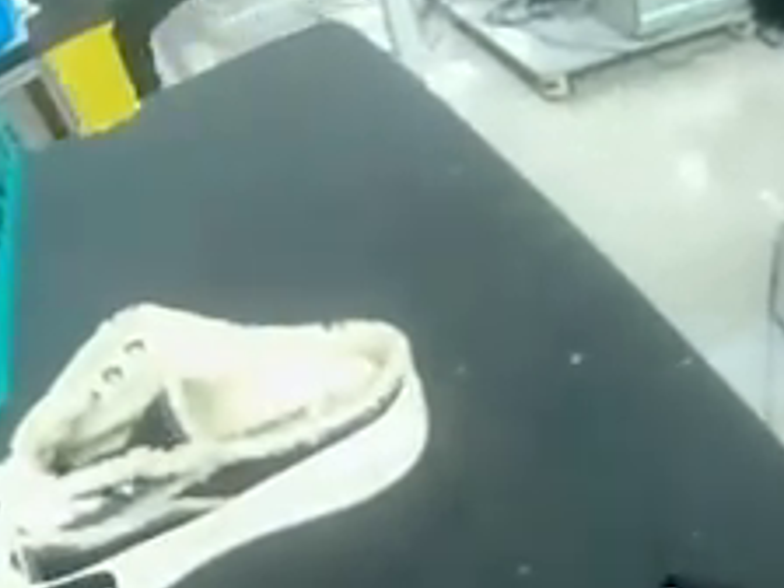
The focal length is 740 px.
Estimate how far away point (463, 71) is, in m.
2.099
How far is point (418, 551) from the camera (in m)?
0.327
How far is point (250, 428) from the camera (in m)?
0.369
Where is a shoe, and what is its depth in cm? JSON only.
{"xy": [190, 467], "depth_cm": 27.7}
